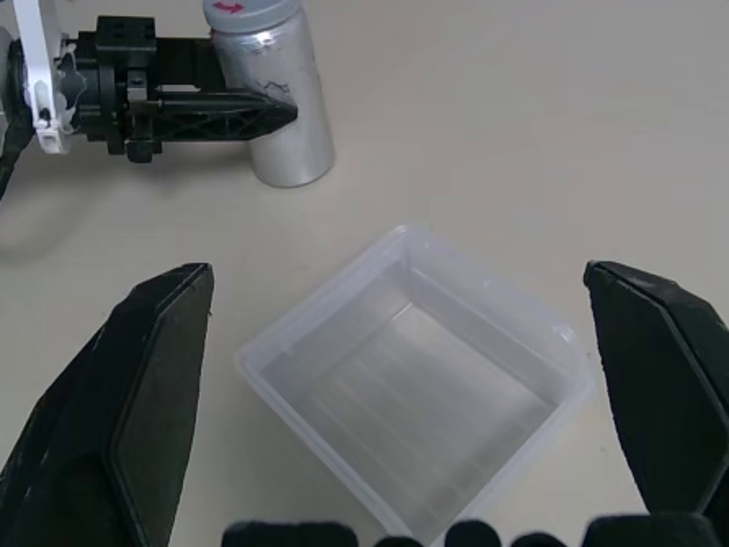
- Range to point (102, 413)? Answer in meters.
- ~0.081 meters.
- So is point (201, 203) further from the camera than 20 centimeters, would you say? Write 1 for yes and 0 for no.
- 1
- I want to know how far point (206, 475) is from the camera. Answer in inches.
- ~10.7 inches.
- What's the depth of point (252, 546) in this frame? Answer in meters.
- ~0.062 meters.
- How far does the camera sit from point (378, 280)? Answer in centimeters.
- ~31.4 centimeters.
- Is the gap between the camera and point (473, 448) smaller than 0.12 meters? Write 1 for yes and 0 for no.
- 0
